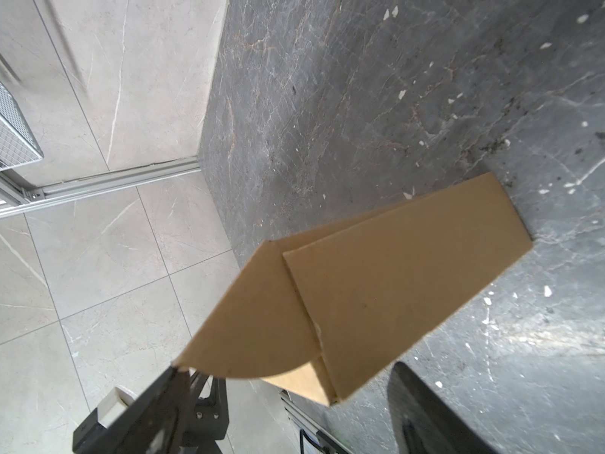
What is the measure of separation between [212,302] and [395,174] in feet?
2.142

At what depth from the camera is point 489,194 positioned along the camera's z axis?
161 millimetres

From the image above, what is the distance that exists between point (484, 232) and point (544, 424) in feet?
0.524

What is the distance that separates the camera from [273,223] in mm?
449

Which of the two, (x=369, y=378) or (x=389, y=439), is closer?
(x=369, y=378)

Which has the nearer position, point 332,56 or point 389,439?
point 332,56

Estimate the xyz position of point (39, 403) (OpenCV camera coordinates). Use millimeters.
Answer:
(-569, 357, 523)

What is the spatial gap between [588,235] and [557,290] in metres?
0.037

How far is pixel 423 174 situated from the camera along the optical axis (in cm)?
20.9

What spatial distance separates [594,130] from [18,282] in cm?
91.0

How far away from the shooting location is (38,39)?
328 millimetres

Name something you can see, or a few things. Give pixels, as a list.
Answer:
- box [394, 282]

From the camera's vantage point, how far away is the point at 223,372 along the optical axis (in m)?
0.076

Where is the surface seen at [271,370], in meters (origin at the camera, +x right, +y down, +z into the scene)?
(-0.010, 0.043, 0.081)

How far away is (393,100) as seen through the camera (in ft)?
0.688

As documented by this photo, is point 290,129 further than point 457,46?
Yes

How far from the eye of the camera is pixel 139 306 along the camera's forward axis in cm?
64.4

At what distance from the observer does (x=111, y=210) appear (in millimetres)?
663
